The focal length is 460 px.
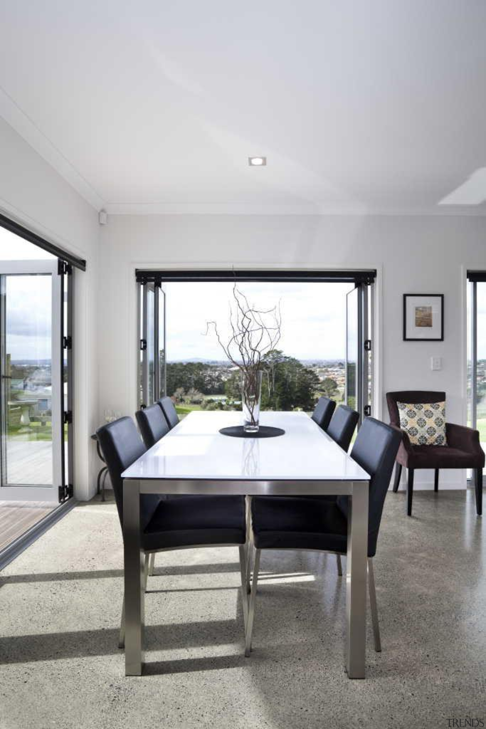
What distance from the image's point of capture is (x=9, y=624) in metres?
2.07

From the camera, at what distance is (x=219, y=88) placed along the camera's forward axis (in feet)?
7.76

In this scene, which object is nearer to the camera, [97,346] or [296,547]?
[296,547]

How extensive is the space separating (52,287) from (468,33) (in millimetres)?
3143

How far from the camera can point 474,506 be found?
12.4 feet

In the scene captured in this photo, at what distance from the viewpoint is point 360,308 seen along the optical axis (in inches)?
175

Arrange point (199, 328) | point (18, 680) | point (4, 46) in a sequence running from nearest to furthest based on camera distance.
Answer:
1. point (18, 680)
2. point (4, 46)
3. point (199, 328)

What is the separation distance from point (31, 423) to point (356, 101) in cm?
332

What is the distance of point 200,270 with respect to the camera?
13.9 feet

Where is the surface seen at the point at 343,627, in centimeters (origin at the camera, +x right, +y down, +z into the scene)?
(45, 118, 205)

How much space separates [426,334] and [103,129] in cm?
317

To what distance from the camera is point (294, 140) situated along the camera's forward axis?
293cm

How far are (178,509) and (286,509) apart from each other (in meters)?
0.53

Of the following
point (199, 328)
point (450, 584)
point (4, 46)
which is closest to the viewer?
point (4, 46)

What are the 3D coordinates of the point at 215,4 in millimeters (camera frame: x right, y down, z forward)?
(-108, -1411, 1788)

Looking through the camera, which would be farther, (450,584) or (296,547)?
(450,584)

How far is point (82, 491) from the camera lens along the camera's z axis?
3869 millimetres

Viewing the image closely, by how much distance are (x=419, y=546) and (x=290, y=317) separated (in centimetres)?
313

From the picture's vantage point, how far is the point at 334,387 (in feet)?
18.0

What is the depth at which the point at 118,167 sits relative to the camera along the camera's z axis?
338 centimetres

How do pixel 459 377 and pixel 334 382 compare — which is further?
pixel 334 382

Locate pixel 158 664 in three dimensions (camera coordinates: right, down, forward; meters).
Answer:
(-0.33, 1.17, 1.78)

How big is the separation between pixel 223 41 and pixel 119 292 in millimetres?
2528
